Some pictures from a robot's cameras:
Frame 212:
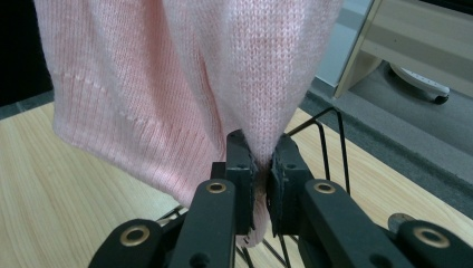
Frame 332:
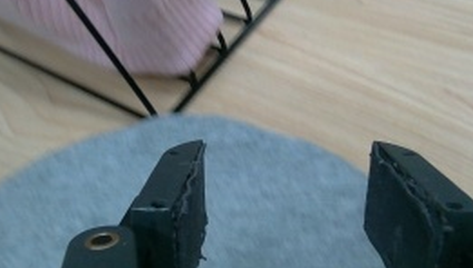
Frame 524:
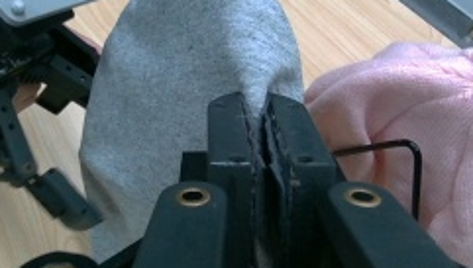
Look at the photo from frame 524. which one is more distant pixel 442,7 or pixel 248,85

pixel 442,7

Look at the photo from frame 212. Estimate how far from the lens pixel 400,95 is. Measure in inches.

about 59.9 inches

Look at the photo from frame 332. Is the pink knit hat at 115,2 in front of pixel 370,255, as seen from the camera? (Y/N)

N

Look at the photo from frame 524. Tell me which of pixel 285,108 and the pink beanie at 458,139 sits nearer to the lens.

pixel 285,108

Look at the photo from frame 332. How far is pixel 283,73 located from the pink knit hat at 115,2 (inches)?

about 3.8 inches

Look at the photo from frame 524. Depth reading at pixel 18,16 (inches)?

about 7.1 inches

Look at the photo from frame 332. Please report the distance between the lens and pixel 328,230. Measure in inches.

about 6.2 inches

